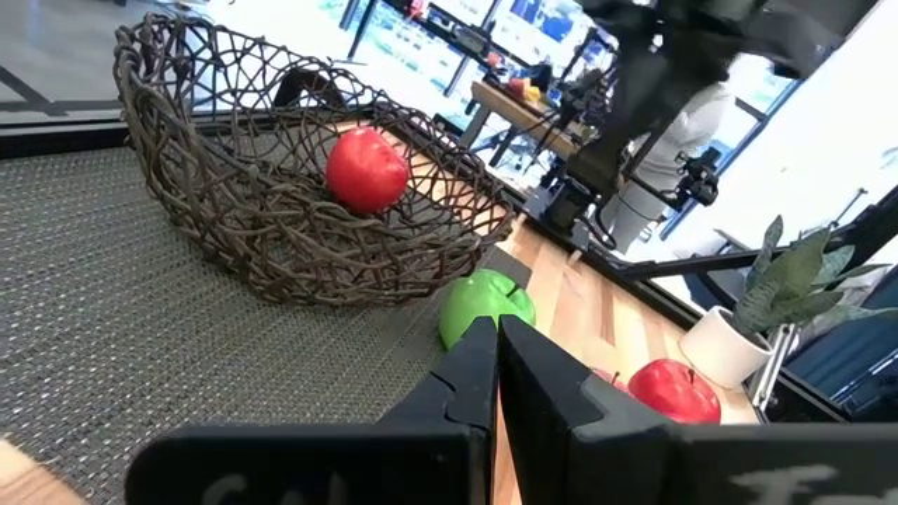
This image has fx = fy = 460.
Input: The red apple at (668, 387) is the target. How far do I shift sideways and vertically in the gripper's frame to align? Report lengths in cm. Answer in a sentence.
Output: To center the red apple at (668, 387) on the tool axis, the gripper moves 18.0 cm right and 19.0 cm down.
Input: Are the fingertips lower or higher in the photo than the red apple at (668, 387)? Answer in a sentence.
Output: In the photo, the fingertips appear higher than the red apple at (668, 387).
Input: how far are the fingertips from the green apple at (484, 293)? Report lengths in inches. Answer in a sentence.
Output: The gap between the jaw tips and the green apple at (484, 293) is about 9.8 in.
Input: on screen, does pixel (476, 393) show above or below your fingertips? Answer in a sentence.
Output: In the picture, pixel (476, 393) is below the fingertips.
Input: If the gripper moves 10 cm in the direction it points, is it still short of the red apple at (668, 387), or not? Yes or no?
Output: yes
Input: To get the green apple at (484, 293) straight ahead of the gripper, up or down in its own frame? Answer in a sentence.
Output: In the gripper frame, the vertical direction toward the green apple at (484, 293) is down.
